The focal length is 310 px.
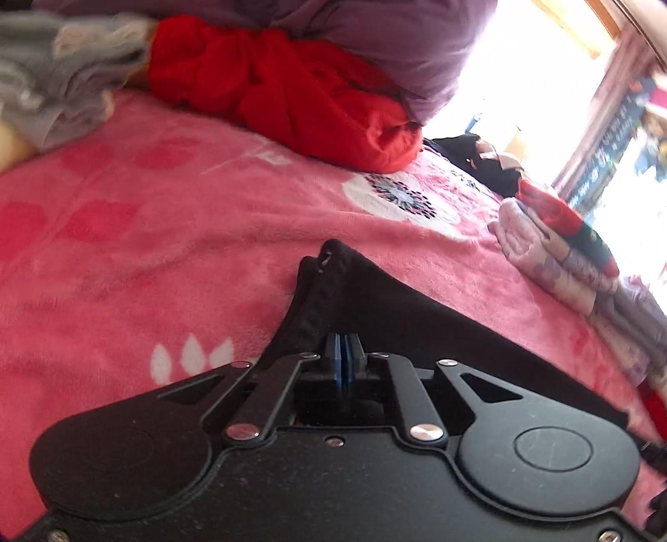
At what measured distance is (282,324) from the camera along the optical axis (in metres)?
0.150

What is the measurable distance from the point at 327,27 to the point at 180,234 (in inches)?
13.86

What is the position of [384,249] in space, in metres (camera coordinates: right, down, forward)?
(0.041, -0.016, 0.259)

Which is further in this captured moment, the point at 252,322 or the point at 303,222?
the point at 303,222

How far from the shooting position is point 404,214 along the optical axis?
13.57 inches

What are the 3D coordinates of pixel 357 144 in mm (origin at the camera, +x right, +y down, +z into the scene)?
(27, -149, 351)

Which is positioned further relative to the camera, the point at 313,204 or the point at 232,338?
the point at 313,204

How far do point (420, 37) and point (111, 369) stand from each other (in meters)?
0.441

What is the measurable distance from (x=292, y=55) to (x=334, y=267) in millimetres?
305

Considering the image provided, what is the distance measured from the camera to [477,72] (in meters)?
2.432

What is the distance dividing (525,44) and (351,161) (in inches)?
131.19

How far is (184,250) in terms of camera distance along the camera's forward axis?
0.528 feet

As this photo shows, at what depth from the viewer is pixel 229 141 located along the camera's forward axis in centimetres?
28.3

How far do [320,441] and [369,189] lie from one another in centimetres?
33.1

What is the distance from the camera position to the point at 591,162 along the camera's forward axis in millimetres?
1523

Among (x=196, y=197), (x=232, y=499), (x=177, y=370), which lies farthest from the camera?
(x=196, y=197)

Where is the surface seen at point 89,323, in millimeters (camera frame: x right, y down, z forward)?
(-110, 24, 105)

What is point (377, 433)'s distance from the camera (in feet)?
0.197

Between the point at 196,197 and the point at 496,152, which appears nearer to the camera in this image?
the point at 196,197

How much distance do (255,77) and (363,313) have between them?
0.301m

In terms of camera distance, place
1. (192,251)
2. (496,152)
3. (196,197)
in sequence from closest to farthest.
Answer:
(192,251)
(196,197)
(496,152)

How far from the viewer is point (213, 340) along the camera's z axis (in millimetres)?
135

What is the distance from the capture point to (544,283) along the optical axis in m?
0.389
